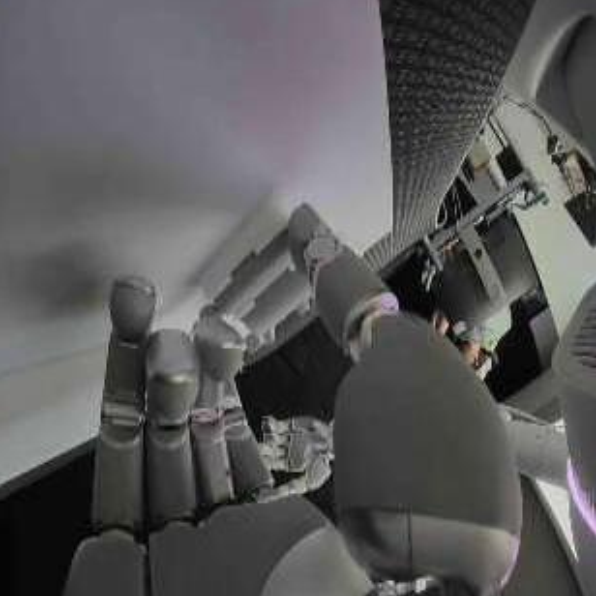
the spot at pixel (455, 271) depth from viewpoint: 48.6 inches.
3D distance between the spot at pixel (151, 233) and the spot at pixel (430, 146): 8.2 inches.
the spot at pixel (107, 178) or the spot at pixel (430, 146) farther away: The spot at pixel (430, 146).
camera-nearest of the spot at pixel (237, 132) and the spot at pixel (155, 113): The spot at pixel (155, 113).
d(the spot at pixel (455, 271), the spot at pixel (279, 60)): 56.6 inches.
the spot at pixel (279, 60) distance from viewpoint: 2.5 inches.
